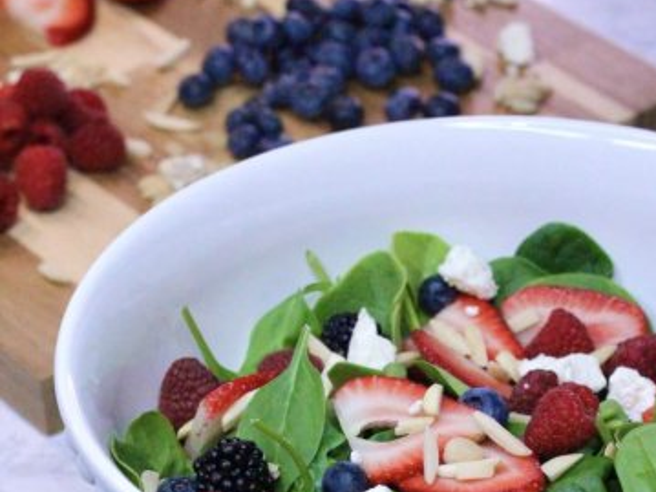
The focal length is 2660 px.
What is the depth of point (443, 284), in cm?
74.2
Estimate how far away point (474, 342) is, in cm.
72.6
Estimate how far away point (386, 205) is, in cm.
75.3
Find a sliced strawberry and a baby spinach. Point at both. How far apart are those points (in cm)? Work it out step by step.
Sliced strawberry: pixel (391, 412), depth ≈ 69.0 cm
Baby spinach: pixel (287, 416), depth ≈ 68.7 cm
Offset across the image ≈ 2.7 cm
Depth offset = 69.0 − 68.7 = 0.3 cm
Straight-line distance = √(offset across the image² + depth offset²) = √(2.7² + 0.3²) = 2.7 cm
